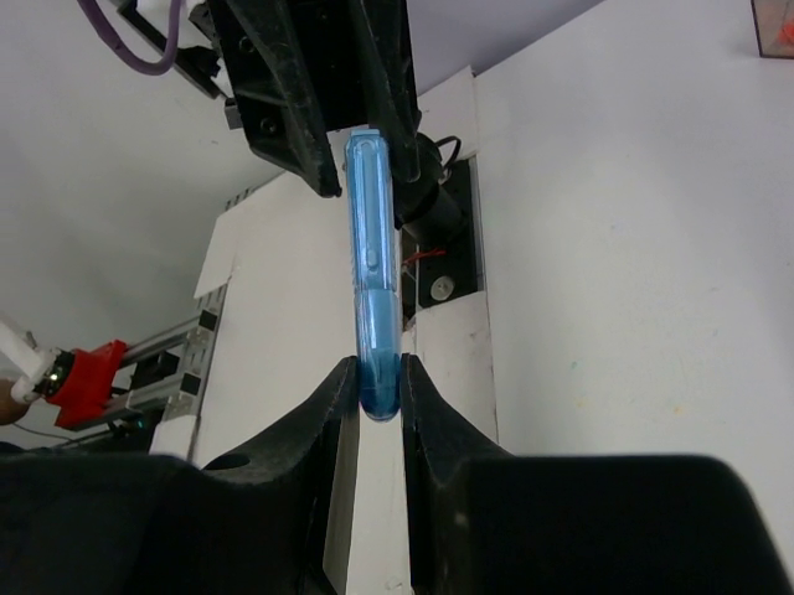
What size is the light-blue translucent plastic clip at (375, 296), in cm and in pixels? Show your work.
Actual size ≈ 8.8 cm
Edge pixels: (366, 130), (383, 421)
Size in the image = √((383 − 366)² + (421 − 130)²) = 291 px
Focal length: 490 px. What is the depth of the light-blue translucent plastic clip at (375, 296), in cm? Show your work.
Depth = focal length × actual size ÷ size in the image = 490 × 8.8 ÷ 291 = 14.8 cm
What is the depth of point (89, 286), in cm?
120.7
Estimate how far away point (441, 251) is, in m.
0.56
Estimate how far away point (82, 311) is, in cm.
128.5
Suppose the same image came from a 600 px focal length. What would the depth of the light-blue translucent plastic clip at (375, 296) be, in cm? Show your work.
Depth = focal length × actual size ÷ size in the image = 600 × 8.8 ÷ 291 = 18.1 cm
